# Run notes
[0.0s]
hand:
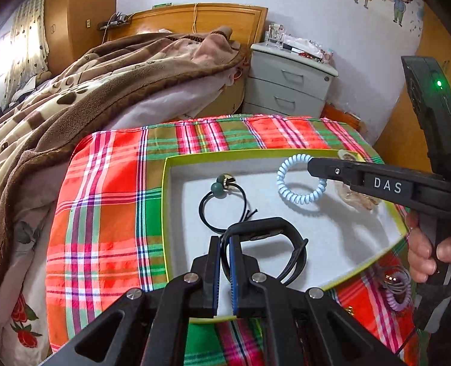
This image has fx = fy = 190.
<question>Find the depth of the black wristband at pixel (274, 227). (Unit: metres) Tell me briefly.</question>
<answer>Estimated at 0.128 metres.</answer>
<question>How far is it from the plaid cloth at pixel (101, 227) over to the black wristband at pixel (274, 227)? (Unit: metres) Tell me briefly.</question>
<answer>approx 0.162 metres</answer>
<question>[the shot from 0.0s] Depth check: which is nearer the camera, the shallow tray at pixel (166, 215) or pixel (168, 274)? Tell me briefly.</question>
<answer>pixel (168, 274)</answer>
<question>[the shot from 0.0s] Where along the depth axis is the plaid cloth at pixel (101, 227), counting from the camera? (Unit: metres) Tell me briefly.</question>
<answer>Depth: 0.150 metres.</answer>
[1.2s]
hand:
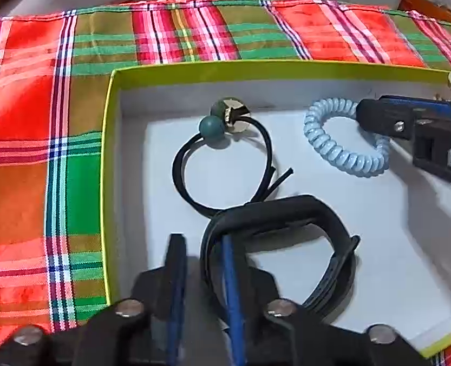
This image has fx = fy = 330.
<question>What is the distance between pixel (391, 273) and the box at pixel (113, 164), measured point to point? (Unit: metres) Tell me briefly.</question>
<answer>Somewhere around 0.137 metres.</answer>
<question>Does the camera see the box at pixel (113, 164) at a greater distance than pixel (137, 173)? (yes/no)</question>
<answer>No</answer>
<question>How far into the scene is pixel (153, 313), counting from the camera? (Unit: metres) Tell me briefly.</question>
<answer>Maybe 0.082 metres.</answer>
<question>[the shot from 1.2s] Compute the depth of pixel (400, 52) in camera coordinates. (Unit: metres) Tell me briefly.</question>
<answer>About 0.248 metres.</answer>
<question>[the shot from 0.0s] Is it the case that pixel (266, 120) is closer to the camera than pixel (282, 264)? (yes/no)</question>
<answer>No</answer>
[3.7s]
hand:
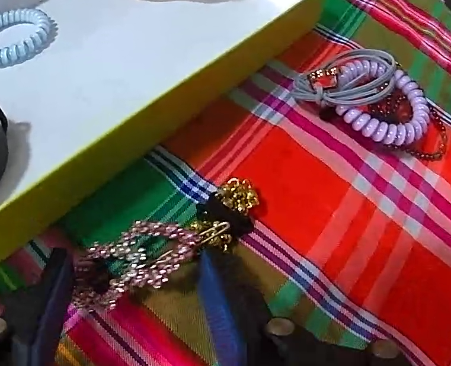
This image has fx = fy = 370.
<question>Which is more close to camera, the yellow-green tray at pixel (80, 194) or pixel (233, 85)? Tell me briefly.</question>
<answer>That would be the yellow-green tray at pixel (80, 194).</answer>
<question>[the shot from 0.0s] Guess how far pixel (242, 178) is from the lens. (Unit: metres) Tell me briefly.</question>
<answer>0.211 metres from the camera.</answer>
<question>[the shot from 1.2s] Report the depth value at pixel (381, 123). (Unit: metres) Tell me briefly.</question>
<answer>The camera is 0.159 metres from pixel (381, 123).</answer>
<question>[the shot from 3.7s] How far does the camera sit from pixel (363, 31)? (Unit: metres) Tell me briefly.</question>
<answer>Close to 0.215 metres.</answer>
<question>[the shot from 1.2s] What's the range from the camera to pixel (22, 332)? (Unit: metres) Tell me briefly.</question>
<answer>0.066 metres or so.</answer>
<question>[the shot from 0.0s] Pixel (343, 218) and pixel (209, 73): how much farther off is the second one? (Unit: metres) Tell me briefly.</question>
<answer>Pixel (209, 73) is 0.306 metres farther back.</answer>
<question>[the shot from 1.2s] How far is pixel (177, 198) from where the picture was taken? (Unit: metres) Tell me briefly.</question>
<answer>It's roughly 0.150 metres from the lens.</answer>
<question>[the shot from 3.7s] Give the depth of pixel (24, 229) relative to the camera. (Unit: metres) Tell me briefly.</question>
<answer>It's about 0.114 metres away.</answer>
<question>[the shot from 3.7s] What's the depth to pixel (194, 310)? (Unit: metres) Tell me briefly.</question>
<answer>Somewhere near 0.121 metres.</answer>
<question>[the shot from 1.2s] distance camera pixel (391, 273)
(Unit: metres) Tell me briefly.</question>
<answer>The depth is 0.145 metres.</answer>
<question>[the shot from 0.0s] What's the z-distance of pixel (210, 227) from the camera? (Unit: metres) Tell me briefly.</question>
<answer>0.165 metres, roughly.</answer>
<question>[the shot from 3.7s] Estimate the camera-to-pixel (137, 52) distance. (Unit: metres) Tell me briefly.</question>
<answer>Its depth is about 0.177 metres.</answer>
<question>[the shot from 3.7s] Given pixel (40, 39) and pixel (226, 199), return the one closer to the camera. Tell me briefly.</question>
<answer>Pixel (226, 199), by the look of it.</answer>
